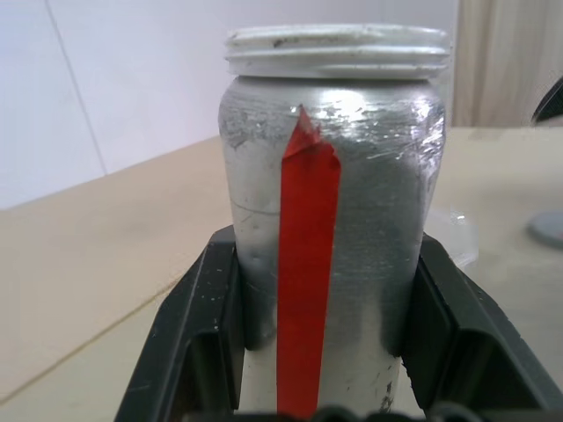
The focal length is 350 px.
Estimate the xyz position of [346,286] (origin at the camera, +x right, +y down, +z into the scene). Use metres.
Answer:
(0.012, 0.014, 0.064)

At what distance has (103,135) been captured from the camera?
25.17 inches

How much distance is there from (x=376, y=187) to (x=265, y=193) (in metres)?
0.02

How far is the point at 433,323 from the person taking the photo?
6.4 centimetres

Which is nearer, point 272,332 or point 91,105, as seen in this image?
point 272,332

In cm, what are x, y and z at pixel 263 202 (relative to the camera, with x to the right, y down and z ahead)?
(-0.3, -0.2, 6.2)

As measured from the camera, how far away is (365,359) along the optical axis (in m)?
0.07

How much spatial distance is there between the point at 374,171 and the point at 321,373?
0.04 meters

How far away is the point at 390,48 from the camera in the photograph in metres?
0.06

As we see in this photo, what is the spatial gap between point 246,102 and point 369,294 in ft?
0.14

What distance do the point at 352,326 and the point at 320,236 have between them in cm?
2.2

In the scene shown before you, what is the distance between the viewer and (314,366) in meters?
0.07

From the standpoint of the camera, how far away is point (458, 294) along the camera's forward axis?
0.06 metres

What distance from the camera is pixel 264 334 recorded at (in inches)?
2.94

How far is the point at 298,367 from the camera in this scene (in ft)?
0.23

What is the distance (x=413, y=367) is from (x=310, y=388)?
22mm

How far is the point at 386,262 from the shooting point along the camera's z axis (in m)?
0.06

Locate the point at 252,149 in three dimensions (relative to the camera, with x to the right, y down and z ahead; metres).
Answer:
(-0.005, -0.011, 0.061)

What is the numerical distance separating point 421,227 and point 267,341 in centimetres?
4.0

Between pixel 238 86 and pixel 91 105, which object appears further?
pixel 91 105
